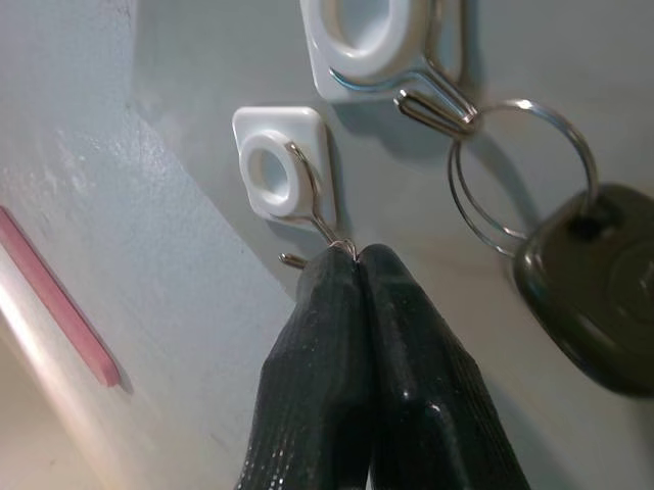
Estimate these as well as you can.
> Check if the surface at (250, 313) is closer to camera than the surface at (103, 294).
yes
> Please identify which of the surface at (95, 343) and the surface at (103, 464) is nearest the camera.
the surface at (95, 343)
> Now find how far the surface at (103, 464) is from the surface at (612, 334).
roughly 108.1 centimetres
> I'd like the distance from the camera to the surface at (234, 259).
roughly 19.3 centimetres
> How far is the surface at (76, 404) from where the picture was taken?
roughly 80.9 centimetres
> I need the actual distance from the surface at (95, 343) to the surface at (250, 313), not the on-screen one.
roughly 36.3 centimetres
